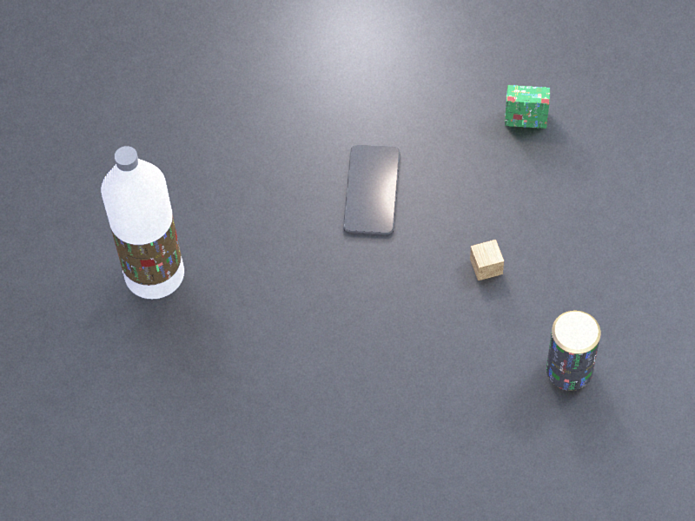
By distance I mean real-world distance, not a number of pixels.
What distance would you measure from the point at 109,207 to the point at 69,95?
438 millimetres

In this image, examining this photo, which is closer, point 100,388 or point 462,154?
point 100,388

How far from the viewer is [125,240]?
8.114 ft

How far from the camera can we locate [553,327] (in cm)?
242.9

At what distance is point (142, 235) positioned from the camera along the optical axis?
2.45 m

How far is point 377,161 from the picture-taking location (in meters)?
2.71

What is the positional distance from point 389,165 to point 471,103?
0.17 m

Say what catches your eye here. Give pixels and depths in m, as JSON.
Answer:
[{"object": "bottle", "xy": [142, 226], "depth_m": 2.434}, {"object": "block", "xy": [486, 260], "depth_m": 2.581}]

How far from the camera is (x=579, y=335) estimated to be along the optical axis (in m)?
2.42

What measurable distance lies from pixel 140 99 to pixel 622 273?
0.79 meters

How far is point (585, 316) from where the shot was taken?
7.987ft

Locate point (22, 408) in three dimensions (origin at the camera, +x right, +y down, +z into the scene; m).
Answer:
(-0.459, 0.209, 2.524)

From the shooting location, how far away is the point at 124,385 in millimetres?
2537

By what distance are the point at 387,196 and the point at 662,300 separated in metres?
0.43

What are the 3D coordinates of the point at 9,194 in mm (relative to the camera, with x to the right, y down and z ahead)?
(-512, -101, 2706)

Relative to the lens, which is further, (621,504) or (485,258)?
(485,258)

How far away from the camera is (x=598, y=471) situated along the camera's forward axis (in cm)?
245.1
